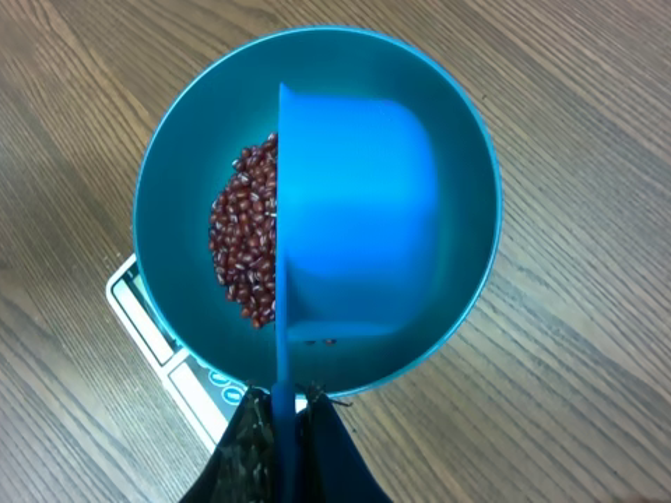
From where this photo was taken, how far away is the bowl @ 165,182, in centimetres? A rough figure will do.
Roughly 23 centimetres.
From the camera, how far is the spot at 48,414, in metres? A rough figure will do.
Estimated at 0.32 metres.
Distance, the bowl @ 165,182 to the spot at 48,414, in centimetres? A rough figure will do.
approx 22 centimetres
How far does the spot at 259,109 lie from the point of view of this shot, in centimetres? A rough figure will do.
About 25 centimetres.
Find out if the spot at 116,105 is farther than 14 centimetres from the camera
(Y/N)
Y.
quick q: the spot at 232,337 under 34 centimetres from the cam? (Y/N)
Y.
